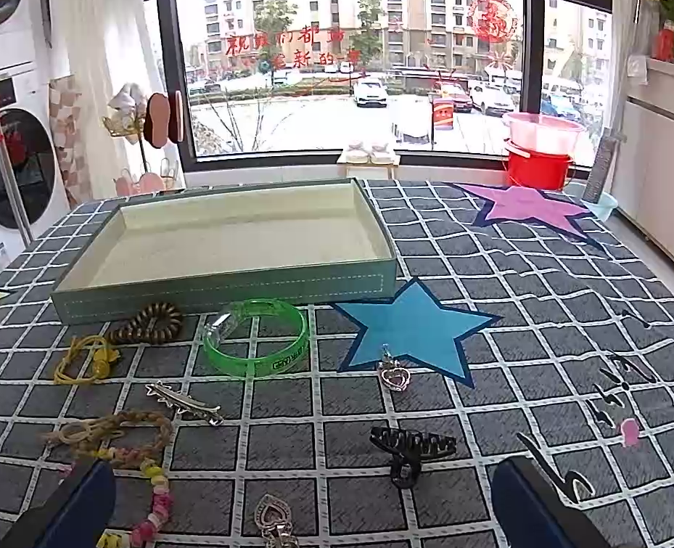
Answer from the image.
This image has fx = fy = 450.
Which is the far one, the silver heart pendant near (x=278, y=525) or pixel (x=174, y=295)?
pixel (x=174, y=295)

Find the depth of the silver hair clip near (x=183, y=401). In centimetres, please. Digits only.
25.4

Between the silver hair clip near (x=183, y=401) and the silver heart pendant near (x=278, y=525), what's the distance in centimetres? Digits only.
10.7

